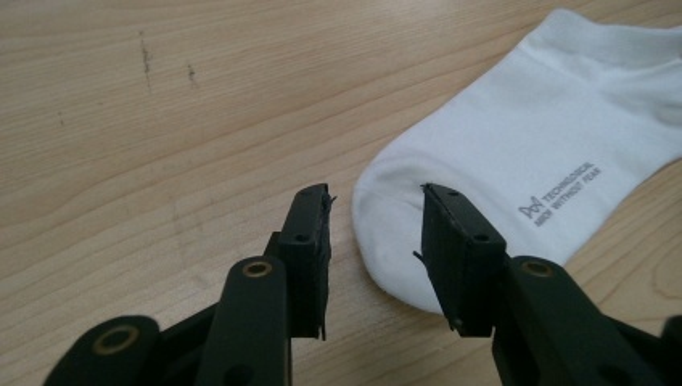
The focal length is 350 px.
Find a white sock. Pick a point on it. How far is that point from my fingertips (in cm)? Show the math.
Where the fingertips would meet: at (370, 216), depth ≈ 11.4 cm
White sock: at (547, 140), depth ≈ 15.7 cm
Ahead = object depth - fingertip depth = 15.7 - 11.4 = 4.3 cm
Right of the fingertips ≈ 8.4 cm
Down from the fingertips ≈ -3.1 cm
Distance = √(ahead² + right² + down²) = √(4.3² + 8.4² + (-3.1)²) = 9.9 cm
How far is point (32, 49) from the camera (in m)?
0.182
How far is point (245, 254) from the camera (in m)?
0.140
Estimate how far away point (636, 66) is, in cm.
17.2
